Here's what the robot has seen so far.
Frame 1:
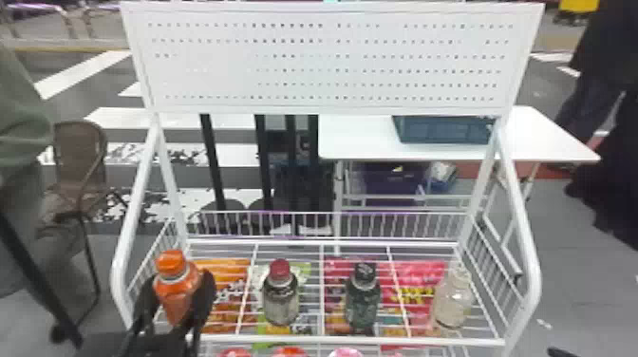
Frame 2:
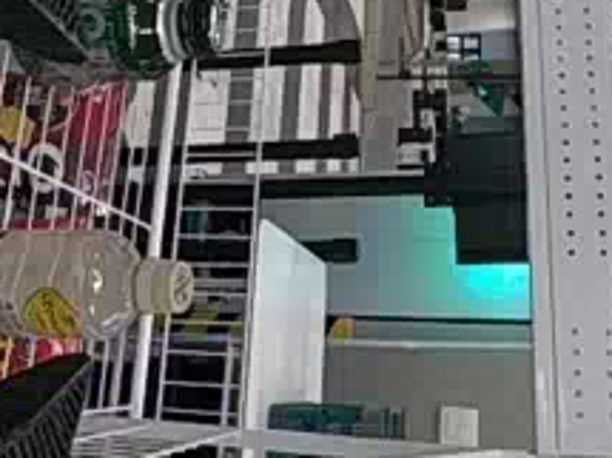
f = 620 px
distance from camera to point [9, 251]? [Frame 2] 33.6 centimeters
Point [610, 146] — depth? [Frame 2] 50.4 centimeters
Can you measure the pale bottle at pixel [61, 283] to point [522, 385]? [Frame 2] 191.3 centimeters
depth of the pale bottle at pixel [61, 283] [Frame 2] 32.3 centimeters
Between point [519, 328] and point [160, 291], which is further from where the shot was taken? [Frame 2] point [519, 328]
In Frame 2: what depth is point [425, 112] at 863.1 centimeters
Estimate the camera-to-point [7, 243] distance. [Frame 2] 34.1 centimeters
